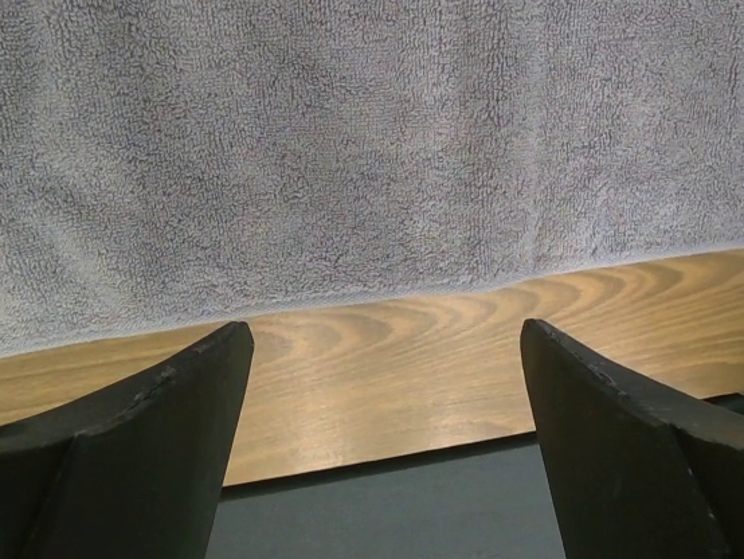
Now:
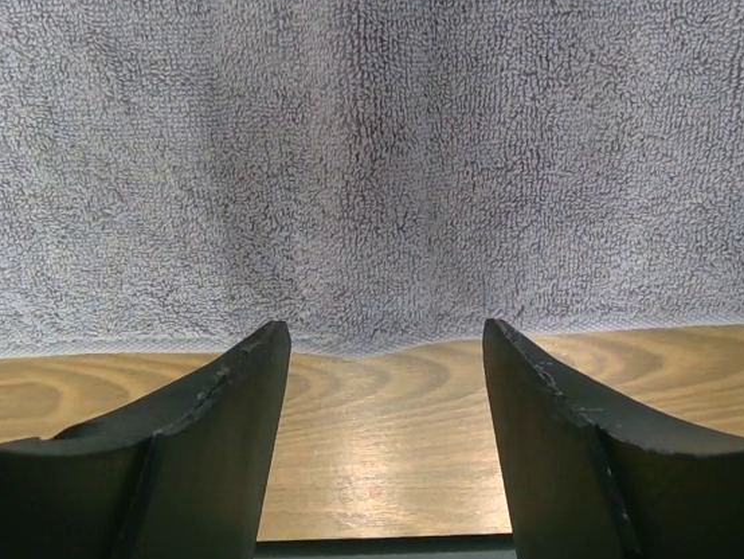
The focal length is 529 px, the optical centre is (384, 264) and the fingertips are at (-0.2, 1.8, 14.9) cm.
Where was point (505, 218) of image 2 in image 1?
[588, 182]
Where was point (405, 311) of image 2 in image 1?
[517, 254]
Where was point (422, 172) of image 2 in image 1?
[533, 151]
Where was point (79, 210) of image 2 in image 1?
[273, 195]
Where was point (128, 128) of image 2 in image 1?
[320, 128]
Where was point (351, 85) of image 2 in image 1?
[495, 90]
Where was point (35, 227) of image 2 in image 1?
[236, 211]
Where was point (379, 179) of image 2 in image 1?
[508, 156]
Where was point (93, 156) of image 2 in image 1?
[288, 151]
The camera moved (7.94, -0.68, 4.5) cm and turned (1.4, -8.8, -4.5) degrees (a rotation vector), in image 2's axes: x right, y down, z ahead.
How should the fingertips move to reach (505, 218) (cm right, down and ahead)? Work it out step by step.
Match in image 1: (588, 182)
Lens distortion: small
With the camera's turn undone = (588, 182) rotated by (-1.4, 8.8, 4.5) degrees = (693, 210)
Disparity in x = 693 − 505 = 188 px
Pixels from centre = 693 − 384 = 309 px
Depth = (focal length × move right − pixels from centre × move ahead) ÷ disparity = (529 × 7.94 − 309 × 4.5) ÷ 188 = (4200.26 − 1390.5) ÷ 188 = 2809.76 ÷ 188 = 14.9 cm
Right of the camera = (x − centre x) × depth ÷ focal length = (505 − 384) × 14.9 ÷ 529 = 3.4 cm
Down from the camera = (y − centre y) × depth ÷ focal length = (218 − 264) × 14.9 ÷ 529 = -1.3 cm
Offset = (right, down, depth) − fingertips = (3.4, -1.3, 14.9) − (-0.2, 1.8, 14.9) = (3.6, -3.1, 0.0) cm
If I closed now, would that point be between the fingertips? no
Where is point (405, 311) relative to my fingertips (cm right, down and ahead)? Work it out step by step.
Match in image 1: (517, 254)
Lens distortion: small
With the camera's turn undone = (517, 254) rotated by (-1.4, 8.8, 4.5) degrees = (607, 281)
Disparity in x = 607 − 405 = 202 px
Pixels from centre = 607 − 384 = 223 px
Depth = (focal length × move right − pixels from centre × move ahead) ÷ disparity = (529 × 7.94 − 223 × 4.5) ÷ 202 = (4200.26 − 1003.5) ÷ 202 = 3196.76 ÷ 202 = 15.8 cm
Right of the camera = (x − centre x) × depth ÷ focal length = (405 − 384) × 15.8 ÷ 529 = 0.6 cm
Down from the camera = (y − centre y) × depth ÷ focal length = (311 − 264) × 15.8 ÷ 529 = 1.4 cm
Offset = (right, down, depth) − fingertips = (0.6, 1.4, 15.8) − (-0.2, 1.8, 14.9) = (0.8, -0.4, 0.9) cm
If I closed now, would that point be between the fingertips? maybe
